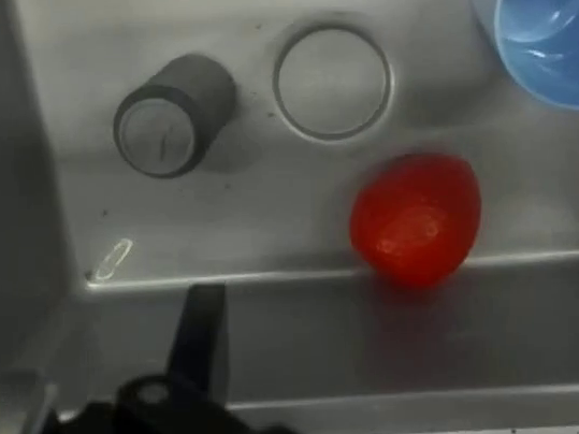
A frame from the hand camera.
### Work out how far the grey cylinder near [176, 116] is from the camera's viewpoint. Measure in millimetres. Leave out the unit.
228

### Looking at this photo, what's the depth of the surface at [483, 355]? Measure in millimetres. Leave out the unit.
234

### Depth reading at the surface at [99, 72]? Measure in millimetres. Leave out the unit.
282

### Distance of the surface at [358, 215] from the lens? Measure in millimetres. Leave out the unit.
268

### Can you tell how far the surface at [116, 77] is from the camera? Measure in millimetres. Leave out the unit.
282

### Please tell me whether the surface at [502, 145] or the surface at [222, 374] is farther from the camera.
surface at [502, 145]

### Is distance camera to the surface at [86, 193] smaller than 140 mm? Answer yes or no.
No

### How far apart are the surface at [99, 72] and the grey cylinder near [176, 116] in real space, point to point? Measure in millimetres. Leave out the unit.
68

